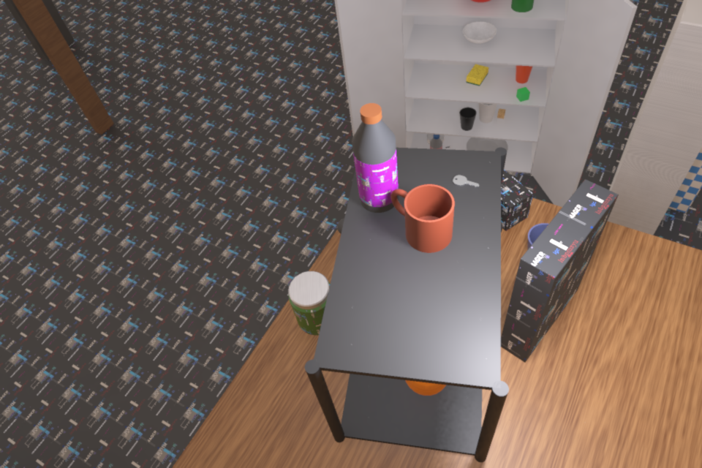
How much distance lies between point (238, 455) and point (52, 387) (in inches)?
59.83

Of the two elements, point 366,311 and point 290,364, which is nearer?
point 366,311

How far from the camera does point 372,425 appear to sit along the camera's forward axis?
973 millimetres

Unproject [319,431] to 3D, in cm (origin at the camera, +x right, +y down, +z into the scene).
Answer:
(-5.8, 36.0, 98.6)

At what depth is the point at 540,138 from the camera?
92.46 inches

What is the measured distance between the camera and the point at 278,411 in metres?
1.017

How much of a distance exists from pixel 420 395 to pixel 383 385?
0.234ft

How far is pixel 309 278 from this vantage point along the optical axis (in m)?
1.048

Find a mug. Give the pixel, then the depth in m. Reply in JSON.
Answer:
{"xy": [429, 209], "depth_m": 0.852}

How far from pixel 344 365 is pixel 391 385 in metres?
0.315

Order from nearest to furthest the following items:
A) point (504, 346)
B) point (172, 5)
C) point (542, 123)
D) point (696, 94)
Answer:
point (504, 346) < point (696, 94) < point (542, 123) < point (172, 5)

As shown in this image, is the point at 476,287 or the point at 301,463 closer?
the point at 476,287

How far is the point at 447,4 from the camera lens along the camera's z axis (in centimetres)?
205.1

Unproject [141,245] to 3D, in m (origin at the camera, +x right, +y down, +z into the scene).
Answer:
(-0.974, 0.053, 2.522)

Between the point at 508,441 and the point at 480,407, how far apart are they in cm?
7.1

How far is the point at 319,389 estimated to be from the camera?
30.43 inches

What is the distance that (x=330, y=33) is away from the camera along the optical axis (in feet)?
11.225

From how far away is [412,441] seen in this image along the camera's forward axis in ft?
3.114

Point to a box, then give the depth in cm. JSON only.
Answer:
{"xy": [555, 268], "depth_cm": 80.0}
